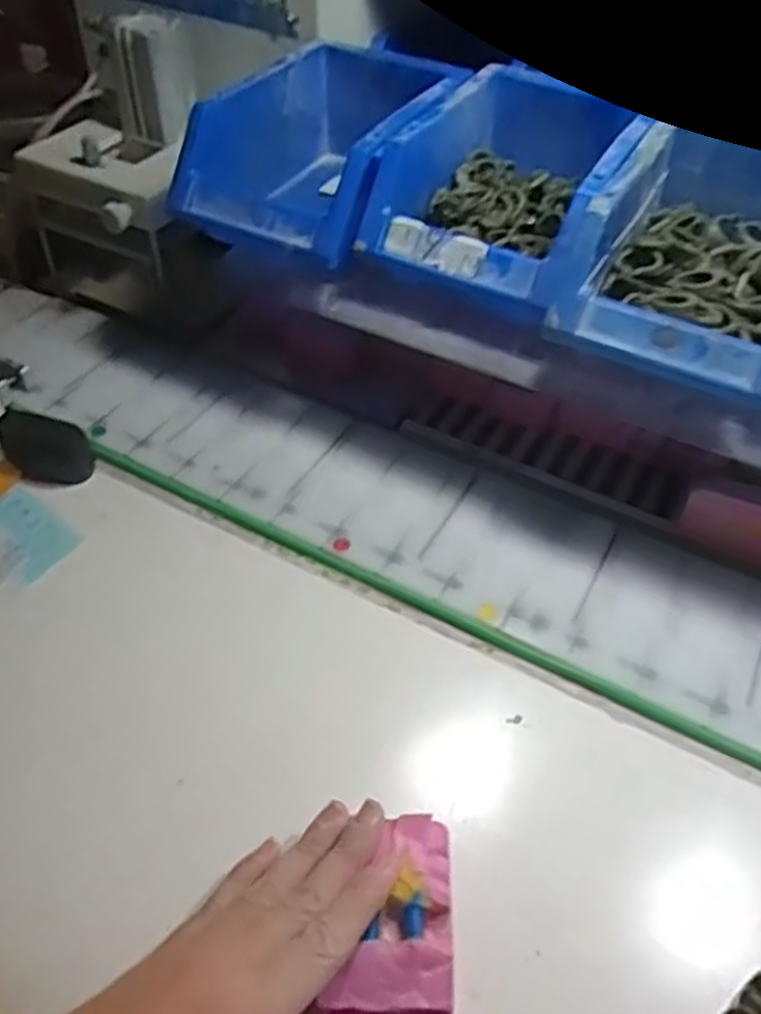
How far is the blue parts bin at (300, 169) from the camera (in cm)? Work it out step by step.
Edges: (169, 209), (469, 74)
Real size ≈ 21.3 cm
Apparent size = √((469 - 169)² + (209 - 74)²) = 329 px
Focal length ≈ 800 px
Distance = focal length × real size / apparent size = 800 × 21.3 / 329 = 51.8 cm
